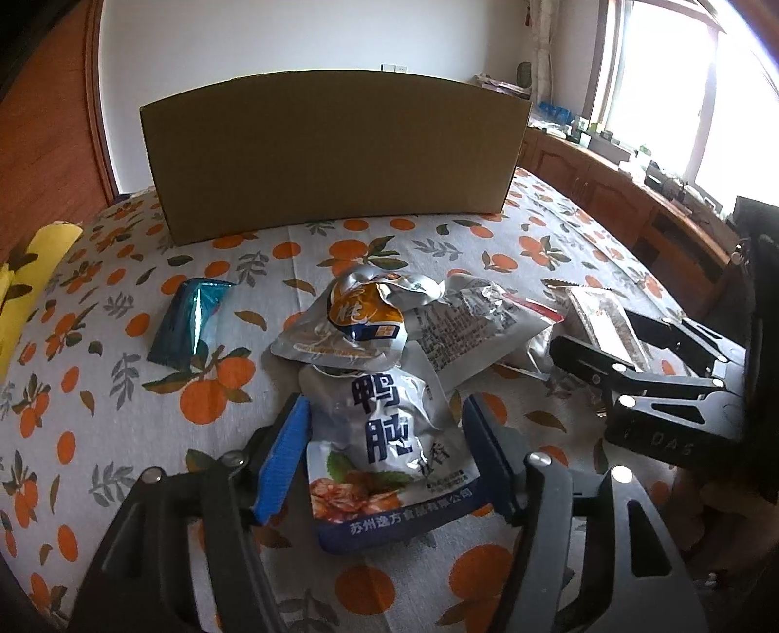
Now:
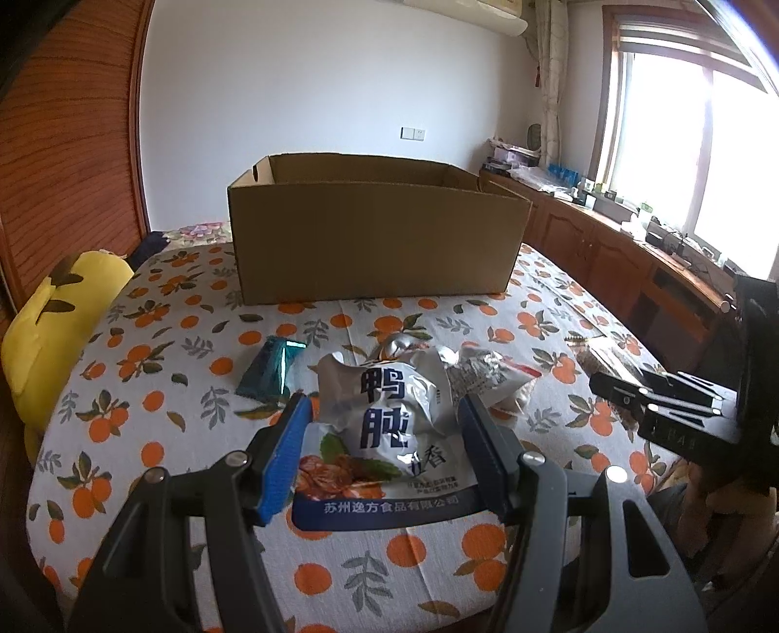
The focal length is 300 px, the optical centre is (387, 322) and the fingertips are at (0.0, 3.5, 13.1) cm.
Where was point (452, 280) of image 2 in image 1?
[434, 198]
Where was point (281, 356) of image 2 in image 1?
[194, 302]
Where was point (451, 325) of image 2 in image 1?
[433, 249]
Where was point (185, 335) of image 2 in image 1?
[109, 293]
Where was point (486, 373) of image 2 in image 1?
[485, 312]
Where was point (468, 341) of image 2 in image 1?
[456, 269]
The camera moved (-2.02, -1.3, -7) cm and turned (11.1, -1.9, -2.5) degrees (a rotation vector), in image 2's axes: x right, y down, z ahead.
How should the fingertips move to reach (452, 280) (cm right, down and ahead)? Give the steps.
Match in image 1: (434, 198)
Lens distortion: too large to triangulate
Estimated depth ≈ 32.0 cm
Right of the camera ≈ 7.1 cm
Down from the camera ≈ -4.6 cm
Offset = (right, down, depth) - fingertips = (7.1, -4.6, 32.0) - (0.0, 3.5, 13.1) = (7.1, -8.1, 18.9) cm
Would the fingertips close on that exact spot? no
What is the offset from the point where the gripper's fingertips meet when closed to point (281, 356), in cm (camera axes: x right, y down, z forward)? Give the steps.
Match in image 1: (194, 302)
Lens distortion: too large to triangulate
Estimated depth ≈ 20.7 cm
Right of the camera ≈ -7.7 cm
Down from the camera ≈ 2.5 cm
Offset = (right, down, depth) - fingertips = (-7.7, 2.5, 20.7) - (0.0, 3.5, 13.1) = (-7.7, -1.0, 7.6) cm
Would the fingertips close on that exact spot? no
